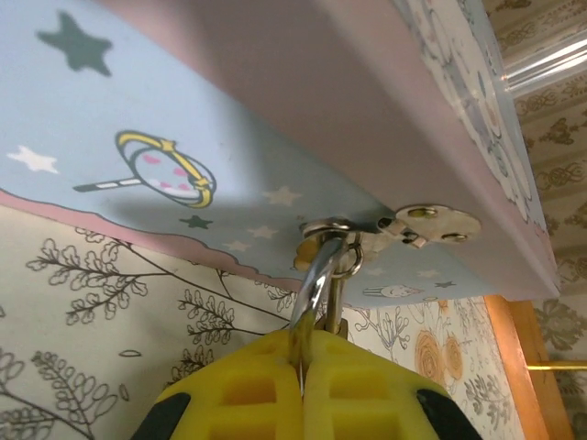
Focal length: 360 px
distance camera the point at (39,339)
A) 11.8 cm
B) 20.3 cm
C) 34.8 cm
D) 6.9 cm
D
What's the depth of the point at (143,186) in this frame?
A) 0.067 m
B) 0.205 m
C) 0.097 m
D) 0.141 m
A
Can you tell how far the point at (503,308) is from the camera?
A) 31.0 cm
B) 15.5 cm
A
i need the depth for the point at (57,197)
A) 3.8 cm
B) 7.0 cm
B
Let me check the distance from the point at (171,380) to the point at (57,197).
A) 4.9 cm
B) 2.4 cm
A
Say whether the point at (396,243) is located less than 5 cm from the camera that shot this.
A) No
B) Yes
A
